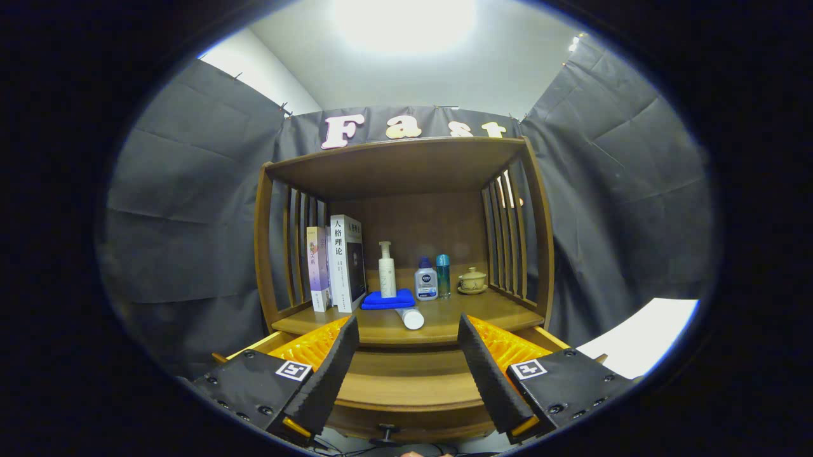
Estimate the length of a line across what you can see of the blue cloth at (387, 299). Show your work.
Physical size ≈ 12.3 cm
Edges: (363, 302), (413, 297)
Size in the image = √((413 − 363)² + (302 − 297)²) = 50 px
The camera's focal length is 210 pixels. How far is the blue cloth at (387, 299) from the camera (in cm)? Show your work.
Distance from the camera = focal length × physical size / size in the image = 210 × 12.3 / 50 = 51.7 cm
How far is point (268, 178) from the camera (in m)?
0.350
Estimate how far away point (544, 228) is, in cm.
30.6
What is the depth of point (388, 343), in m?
0.296
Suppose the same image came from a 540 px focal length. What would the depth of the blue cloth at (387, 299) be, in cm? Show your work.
Distance from the camera = focal length × physical size / size in the image = 540 × 12.3 / 50 = 132.8 cm
